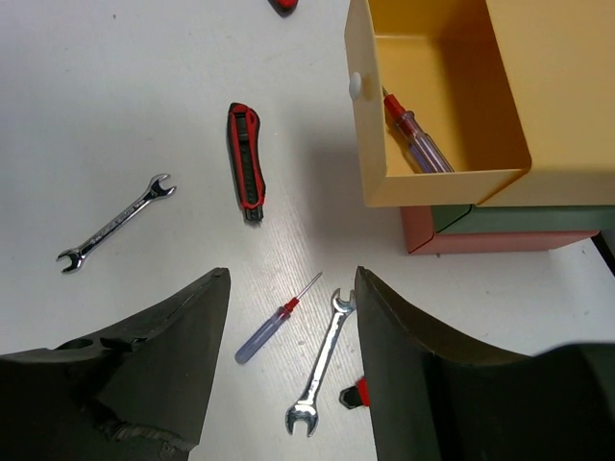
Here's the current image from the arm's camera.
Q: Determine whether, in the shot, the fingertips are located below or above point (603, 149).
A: Below
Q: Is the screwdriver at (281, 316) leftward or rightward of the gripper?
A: Left
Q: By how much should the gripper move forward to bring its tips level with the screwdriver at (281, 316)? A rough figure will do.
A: 10 centimeters
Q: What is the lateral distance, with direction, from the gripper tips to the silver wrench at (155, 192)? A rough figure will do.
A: Left: 17 centimeters
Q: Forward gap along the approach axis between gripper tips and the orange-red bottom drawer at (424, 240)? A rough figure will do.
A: 17 centimeters
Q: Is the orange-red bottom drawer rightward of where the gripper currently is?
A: Yep
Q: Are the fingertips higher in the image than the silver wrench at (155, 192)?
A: Nope
